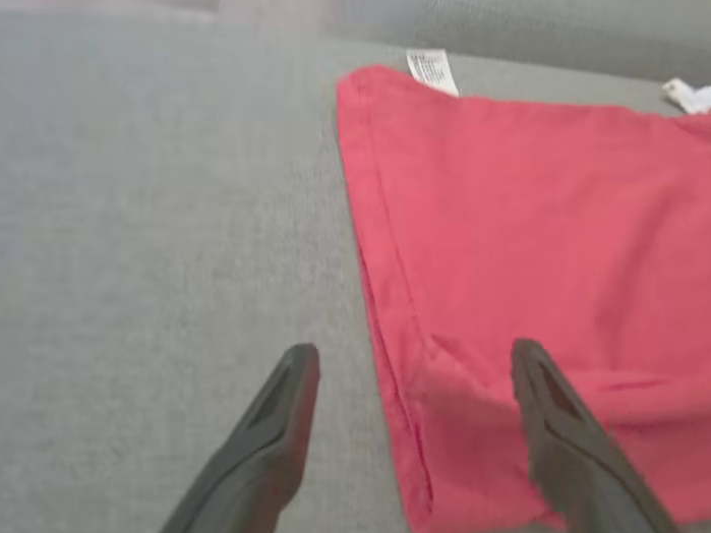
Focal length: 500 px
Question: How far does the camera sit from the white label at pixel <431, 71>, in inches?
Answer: 12.4

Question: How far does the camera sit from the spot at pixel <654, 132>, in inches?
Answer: 12.0

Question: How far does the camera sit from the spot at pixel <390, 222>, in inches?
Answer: 8.9

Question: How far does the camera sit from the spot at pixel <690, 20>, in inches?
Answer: 22.2

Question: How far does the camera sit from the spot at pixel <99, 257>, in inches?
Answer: 8.1

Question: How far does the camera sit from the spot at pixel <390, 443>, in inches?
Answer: 6.5

